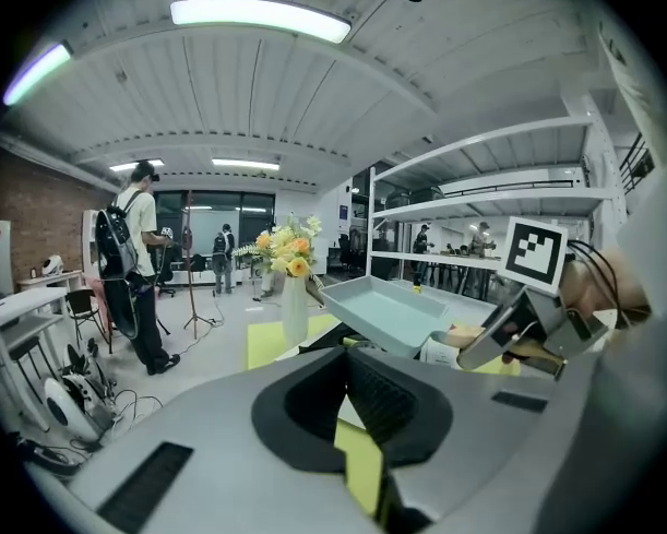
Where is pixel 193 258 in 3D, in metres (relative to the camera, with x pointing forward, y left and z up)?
(3.526, 3.558, 0.228)

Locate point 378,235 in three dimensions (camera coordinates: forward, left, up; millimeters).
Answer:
(5933, -1658, 1183)

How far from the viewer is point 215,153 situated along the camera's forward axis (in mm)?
2512

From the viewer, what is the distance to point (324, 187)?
4363 millimetres

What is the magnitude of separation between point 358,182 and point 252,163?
3.865 metres

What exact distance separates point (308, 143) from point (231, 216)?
2817 mm

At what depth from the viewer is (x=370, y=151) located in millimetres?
2602

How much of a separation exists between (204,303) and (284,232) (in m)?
3.322

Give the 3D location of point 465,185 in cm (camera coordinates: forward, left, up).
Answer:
(389.8, -401.5, 254.1)

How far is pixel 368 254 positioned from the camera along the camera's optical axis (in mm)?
1813

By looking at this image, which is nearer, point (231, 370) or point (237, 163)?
point (231, 370)

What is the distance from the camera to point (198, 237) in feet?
12.006

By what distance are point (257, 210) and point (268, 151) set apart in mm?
2122

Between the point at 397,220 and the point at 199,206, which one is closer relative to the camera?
the point at 397,220

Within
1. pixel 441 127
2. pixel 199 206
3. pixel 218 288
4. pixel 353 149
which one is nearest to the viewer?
pixel 441 127

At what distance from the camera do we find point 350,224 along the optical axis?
514.5 centimetres

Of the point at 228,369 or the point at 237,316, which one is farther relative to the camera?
the point at 237,316

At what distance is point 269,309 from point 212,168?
3.551 meters

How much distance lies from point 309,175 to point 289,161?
0.830 m

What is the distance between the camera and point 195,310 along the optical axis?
2.314 meters

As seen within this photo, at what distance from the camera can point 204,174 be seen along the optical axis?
10.767 ft

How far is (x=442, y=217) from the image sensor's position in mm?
1501

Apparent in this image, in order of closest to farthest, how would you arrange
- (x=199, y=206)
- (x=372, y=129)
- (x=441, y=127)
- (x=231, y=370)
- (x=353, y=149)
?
(x=231, y=370)
(x=441, y=127)
(x=372, y=129)
(x=353, y=149)
(x=199, y=206)
